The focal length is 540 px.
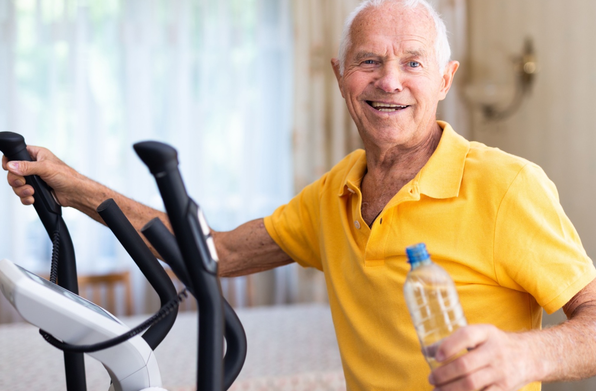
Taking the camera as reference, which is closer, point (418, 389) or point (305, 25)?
point (418, 389)

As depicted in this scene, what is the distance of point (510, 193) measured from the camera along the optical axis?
91 cm

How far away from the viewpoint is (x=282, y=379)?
6.18 feet

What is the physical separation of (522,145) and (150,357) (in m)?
2.71

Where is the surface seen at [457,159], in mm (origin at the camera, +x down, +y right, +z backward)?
(-68, 304, -1030)

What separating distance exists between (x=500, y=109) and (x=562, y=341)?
107 inches

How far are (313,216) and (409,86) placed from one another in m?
0.39

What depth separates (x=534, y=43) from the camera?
9.49ft

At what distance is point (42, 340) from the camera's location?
7.59 ft

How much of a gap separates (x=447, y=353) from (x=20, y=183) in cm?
90

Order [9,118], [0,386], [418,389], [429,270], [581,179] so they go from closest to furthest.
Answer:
[429,270] → [418,389] → [0,386] → [581,179] → [9,118]

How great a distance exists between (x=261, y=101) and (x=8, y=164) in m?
2.60

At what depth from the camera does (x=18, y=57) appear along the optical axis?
3396mm

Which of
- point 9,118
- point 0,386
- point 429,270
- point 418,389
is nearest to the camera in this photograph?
point 429,270

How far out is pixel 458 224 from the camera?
0.96m

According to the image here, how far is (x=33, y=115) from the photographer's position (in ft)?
11.2

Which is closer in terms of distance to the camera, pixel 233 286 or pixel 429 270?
pixel 429 270

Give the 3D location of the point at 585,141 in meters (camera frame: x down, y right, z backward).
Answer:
(-0.25, 1.35, -2.52)

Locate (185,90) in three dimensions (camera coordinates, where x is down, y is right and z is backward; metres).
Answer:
(-0.67, -0.71, -3.47)

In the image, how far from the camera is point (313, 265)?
4.48ft

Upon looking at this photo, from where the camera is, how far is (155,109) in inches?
138

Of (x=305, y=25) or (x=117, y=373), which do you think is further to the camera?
(x=305, y=25)

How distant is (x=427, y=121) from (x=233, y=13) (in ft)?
8.89
